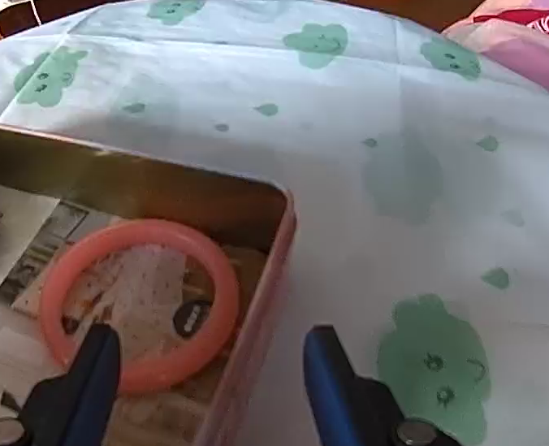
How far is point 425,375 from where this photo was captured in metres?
0.169

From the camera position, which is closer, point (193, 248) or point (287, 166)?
point (193, 248)

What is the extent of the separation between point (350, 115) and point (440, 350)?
14.6cm

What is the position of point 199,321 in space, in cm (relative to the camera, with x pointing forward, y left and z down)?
(18.1, 2.7, 3.7)

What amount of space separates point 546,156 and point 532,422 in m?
0.156

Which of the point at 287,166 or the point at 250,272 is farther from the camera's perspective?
the point at 287,166

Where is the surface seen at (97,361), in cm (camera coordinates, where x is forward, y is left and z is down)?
(9.4, 3.6, 2.8)

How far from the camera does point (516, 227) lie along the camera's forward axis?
220 mm

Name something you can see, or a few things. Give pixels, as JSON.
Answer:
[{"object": "pink bangle", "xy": [138, 308]}, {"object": "pink tin box", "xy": [272, 259]}]

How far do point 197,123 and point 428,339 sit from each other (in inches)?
6.57

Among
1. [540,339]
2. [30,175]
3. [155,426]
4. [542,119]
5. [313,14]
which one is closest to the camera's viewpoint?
[155,426]

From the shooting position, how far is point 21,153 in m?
0.198

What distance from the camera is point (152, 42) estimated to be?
0.319m

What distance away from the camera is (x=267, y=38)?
0.328 metres

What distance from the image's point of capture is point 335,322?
0.610ft

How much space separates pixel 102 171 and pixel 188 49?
154mm

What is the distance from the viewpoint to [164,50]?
31.4 cm

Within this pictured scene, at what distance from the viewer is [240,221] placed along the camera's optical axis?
0.192 m
